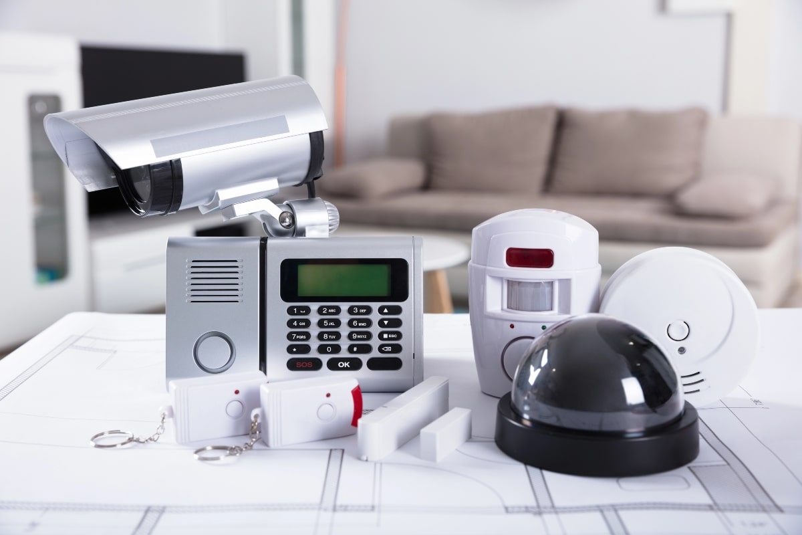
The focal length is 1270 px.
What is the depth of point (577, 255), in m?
0.814
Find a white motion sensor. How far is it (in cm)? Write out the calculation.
Position in the image: (526, 285)
Endpoints: (478, 383), (564, 213)
Size in pixels = √((564 − 478)² + (383 − 213)²) = 191 px
True size ≈ 12.4 cm
Distance = focal length × true size / size in pixels = 1270 × 12.4 / 191 = 82.5 cm
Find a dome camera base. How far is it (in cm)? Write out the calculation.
Position in the image: (597, 445)
Endpoints: (496, 441), (698, 450)
Size in pixels = √((698 − 496)² + (450 − 441)²) = 202 px
True size ≈ 11.5 cm
Distance = focal length × true size / size in pixels = 1270 × 11.5 / 202 = 72.3 cm
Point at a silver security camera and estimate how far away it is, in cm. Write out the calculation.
Position in the image: (206, 153)
Endpoints: (49, 139), (321, 160)
Size in pixels = √((321 − 49)² + (160 − 139)²) = 273 px
True size ≈ 17.4 cm
Distance = focal length × true size / size in pixels = 1270 × 17.4 / 273 = 80.9 cm
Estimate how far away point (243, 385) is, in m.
0.774
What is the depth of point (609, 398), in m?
0.710
